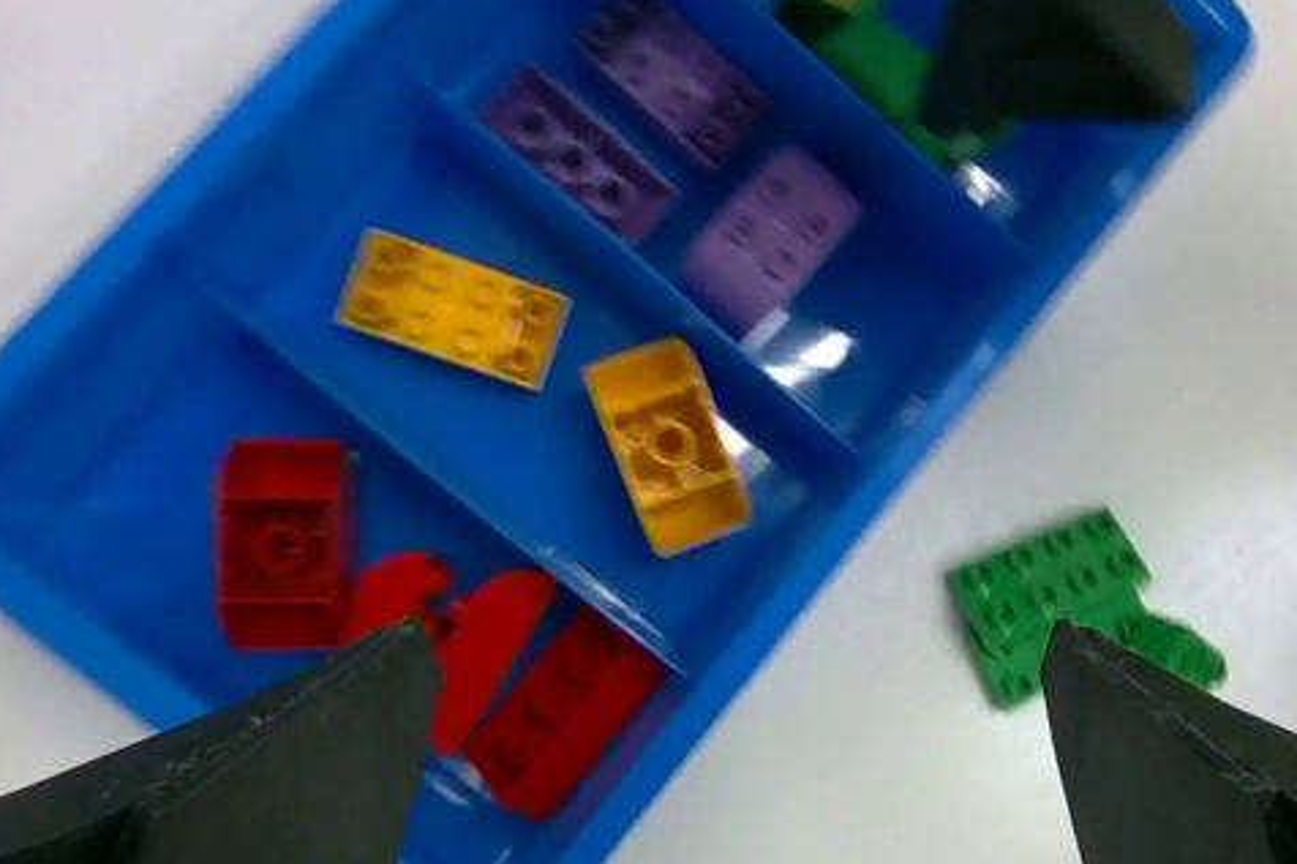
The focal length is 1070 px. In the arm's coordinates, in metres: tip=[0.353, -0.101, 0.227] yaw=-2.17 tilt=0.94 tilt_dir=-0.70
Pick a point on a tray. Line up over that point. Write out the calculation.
Tray: pixel (61, 483)
Where the gripper would land: (680, 616)
Gap right in the picture ≈ -0.181 m
Gap up in the picture ≈ 0.042 m
Picture right, in the arm's axes = (cos(yaw), sin(yaw)) = (cos(-2.17), sin(-2.17)) = (-0.564, -0.826)
Picture up, in the arm's axes = (-sin(yaw), cos(yaw)) = (0.826, -0.564)
Move = gap right × picture right + gap up × picture up = -0.181 × (-0.564, -0.826) + 0.042 × (0.826, -0.564) = (0.137, 0.126) m
New position = tip + move = (0.353, -0.101) + (0.137, 0.126) = (0.490, 0.025) m
Distance to move = √(0.137² + 0.126²) = 0.186 m
Lined up before moving (within 0.02 m)? 0.186 ≥ 0.02, so no
